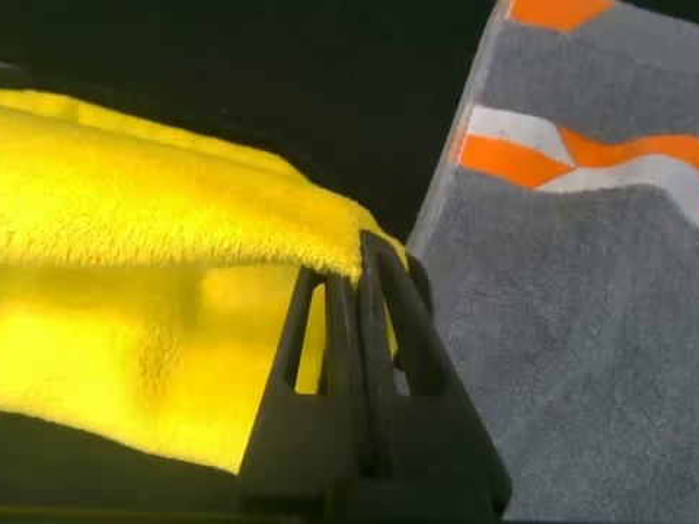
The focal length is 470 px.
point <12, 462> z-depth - 6.3 inches
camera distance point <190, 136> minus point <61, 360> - 1.4 inches
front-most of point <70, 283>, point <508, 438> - point <70, 283>
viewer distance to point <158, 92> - 7.6 inches
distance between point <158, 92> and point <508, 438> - 7.8 inches
